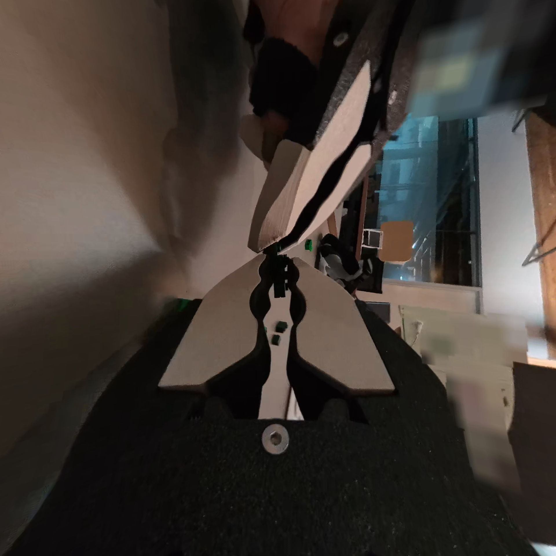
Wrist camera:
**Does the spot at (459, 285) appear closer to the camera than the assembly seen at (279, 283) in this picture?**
No

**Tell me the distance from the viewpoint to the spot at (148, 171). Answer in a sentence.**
Looking through the camera, the spot at (148, 171) is about 4.1 in away.

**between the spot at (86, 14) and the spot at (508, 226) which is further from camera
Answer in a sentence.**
In this photo, of the spot at (86, 14) and the spot at (508, 226), the more distant one is the spot at (508, 226).

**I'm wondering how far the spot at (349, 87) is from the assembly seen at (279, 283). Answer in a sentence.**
Measured in 3D, the distance from the assembly seen at (279, 283) to the spot at (349, 87) is 3.6 in.

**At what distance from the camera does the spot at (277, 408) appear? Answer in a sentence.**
The depth of the spot at (277, 408) is 13.5 in.

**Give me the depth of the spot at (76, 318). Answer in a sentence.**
Judging by eye, the spot at (76, 318) is 3.3 in from the camera.

